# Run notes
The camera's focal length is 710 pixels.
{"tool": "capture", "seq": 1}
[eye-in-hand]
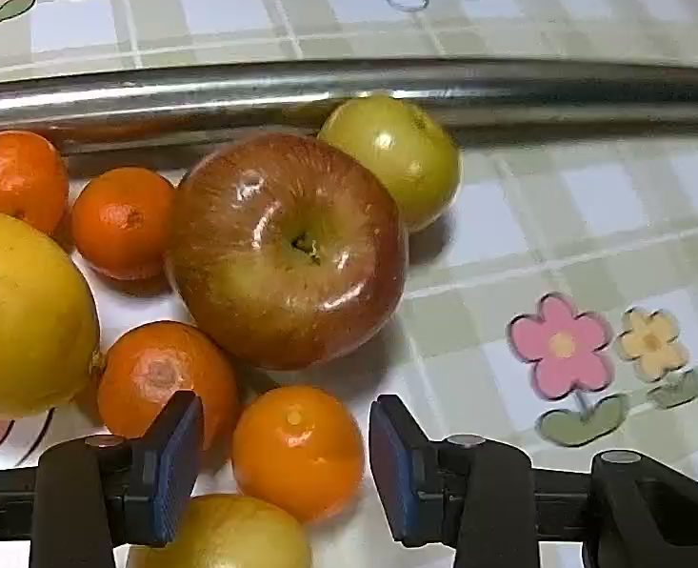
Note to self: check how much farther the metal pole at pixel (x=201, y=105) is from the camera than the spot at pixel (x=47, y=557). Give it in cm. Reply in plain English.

Relative to the camera, the metal pole at pixel (x=201, y=105) is deeper than the spot at pixel (x=47, y=557) by 15.5 centimeters.

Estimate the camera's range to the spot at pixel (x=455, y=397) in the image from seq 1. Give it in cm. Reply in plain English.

Relative to the camera, the spot at pixel (x=455, y=397) in the image from seq 1 sits at a depth of 22.5 centimeters.

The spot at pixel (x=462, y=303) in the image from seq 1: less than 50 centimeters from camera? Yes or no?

Yes.

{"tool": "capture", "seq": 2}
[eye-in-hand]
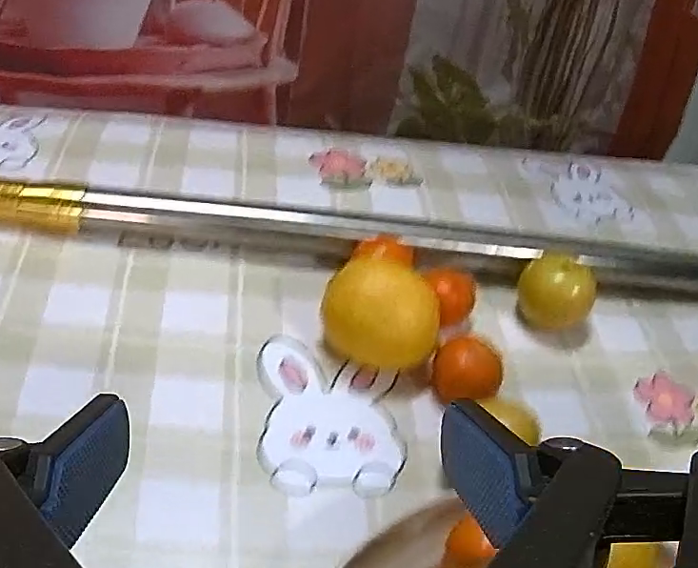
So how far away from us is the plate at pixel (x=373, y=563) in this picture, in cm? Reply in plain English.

The camera's distance to the plate at pixel (x=373, y=563) comes out to 27.7 centimeters.

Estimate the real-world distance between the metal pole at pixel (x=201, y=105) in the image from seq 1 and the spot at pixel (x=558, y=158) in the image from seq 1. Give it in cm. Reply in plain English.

The segment joining the metal pole at pixel (x=201, y=105) in the image from seq 1 and the spot at pixel (x=558, y=158) in the image from seq 1 has a length of 14.9 centimeters.

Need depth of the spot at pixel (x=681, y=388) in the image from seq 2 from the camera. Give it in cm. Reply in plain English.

The z-distance from the camera to the spot at pixel (x=681, y=388) in the image from seq 2 is 40.9 centimeters.

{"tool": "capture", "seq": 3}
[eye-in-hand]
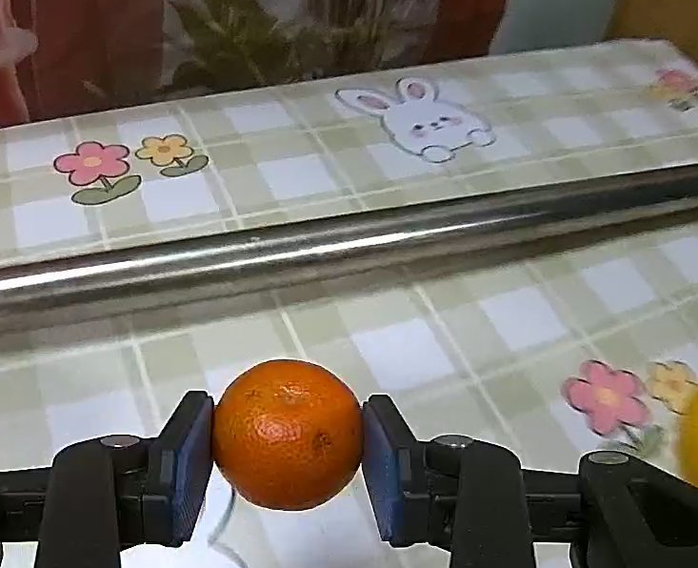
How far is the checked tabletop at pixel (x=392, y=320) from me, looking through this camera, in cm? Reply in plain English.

The camera sees the checked tabletop at pixel (x=392, y=320) at a depth of 31.9 centimeters.

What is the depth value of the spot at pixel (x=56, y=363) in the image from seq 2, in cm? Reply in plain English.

The distance between the lens and the spot at pixel (x=56, y=363) in the image from seq 2 is 34.2 centimeters.

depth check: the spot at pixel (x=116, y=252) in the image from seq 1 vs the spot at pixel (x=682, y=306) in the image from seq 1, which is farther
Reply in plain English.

In terms of distance to the camera, between the spot at pixel (x=116, y=252) in the image from seq 1 and the spot at pixel (x=682, y=306) in the image from seq 1 the larger belongs to the spot at pixel (x=682, y=306) in the image from seq 1.

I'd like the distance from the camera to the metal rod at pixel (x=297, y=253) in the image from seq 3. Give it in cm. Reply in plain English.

The metal rod at pixel (x=297, y=253) in the image from seq 3 appears at a camera distance of 30.3 centimeters.

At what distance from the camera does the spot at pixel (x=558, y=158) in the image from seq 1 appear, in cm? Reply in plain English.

In camera coordinates, the spot at pixel (x=558, y=158) in the image from seq 1 has a depth of 28.6 centimeters.

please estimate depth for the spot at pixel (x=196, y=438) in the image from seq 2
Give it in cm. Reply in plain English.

The distance between the lens and the spot at pixel (x=196, y=438) in the image from seq 2 is 32.8 centimeters.

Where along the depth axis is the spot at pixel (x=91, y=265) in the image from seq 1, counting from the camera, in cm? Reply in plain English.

From where the picture was taken, the spot at pixel (x=91, y=265) in the image from seq 1 is about 20.5 centimeters away.

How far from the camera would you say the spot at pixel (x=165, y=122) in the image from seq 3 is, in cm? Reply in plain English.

From where the picture was taken, the spot at pixel (x=165, y=122) in the image from seq 3 is about 39.8 centimeters away.

